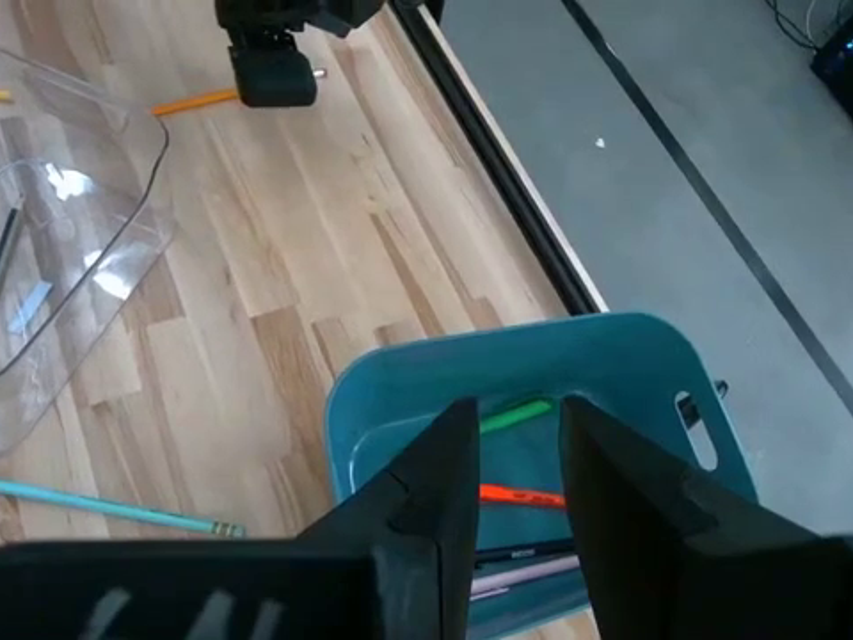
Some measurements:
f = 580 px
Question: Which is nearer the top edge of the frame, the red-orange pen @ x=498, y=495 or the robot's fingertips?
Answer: the robot's fingertips

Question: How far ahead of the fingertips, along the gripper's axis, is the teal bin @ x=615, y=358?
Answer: 13.2 in

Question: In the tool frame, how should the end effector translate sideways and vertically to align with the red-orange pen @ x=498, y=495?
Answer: 0.4 in to the right, 9.3 in down

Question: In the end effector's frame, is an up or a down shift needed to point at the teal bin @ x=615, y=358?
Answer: down

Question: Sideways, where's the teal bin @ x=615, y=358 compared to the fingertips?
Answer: 4.2 in to the right

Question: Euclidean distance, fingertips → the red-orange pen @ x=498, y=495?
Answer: 14.7 in

